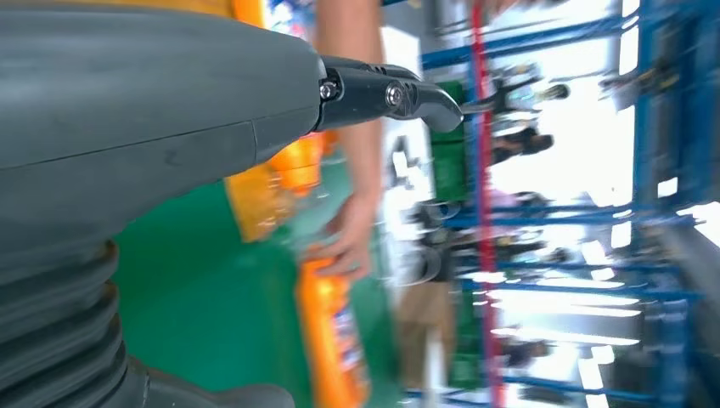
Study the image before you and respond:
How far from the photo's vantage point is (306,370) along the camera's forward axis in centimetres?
51.6

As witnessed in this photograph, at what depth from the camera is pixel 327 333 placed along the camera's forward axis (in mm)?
491

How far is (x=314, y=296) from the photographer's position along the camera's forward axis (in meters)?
0.487
